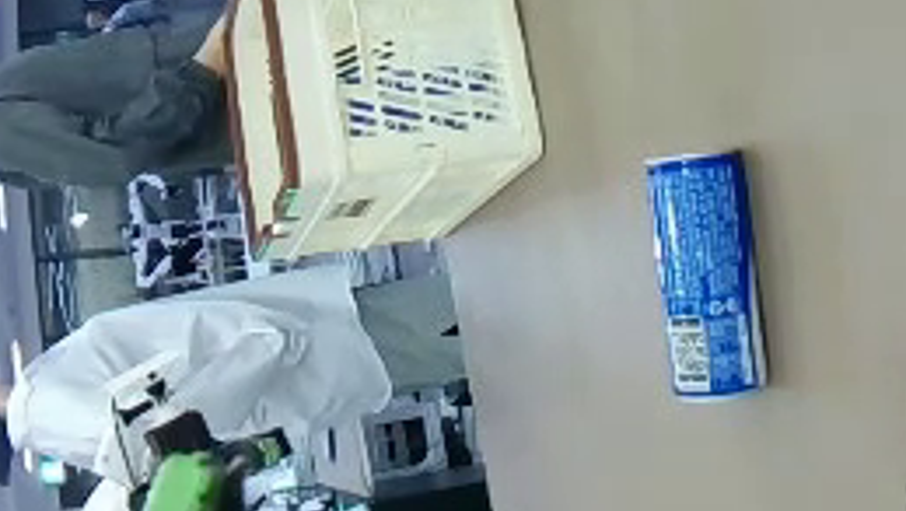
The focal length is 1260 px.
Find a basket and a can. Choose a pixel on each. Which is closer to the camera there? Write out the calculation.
Basket: at (390, 64), depth ≈ 96.0 cm
Can: at (701, 274), depth ≈ 66.3 cm
Compare the depths: 66.3 < 96.0
Closer to the camera: can
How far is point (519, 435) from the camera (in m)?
1.137
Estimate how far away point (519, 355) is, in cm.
111.2
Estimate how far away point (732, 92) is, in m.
0.688
